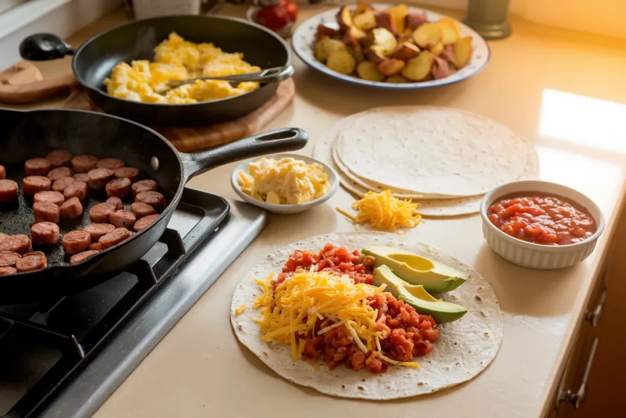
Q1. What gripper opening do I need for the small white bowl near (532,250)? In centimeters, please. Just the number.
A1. 12.0

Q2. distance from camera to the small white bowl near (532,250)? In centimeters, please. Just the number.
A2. 100.6

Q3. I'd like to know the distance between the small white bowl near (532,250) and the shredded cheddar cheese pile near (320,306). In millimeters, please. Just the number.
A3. 239

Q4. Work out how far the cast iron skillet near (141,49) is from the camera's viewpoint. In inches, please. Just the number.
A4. 54.0

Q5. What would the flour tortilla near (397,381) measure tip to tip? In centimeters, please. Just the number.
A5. 25.9

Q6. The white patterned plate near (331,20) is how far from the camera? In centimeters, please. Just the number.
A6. 146.2

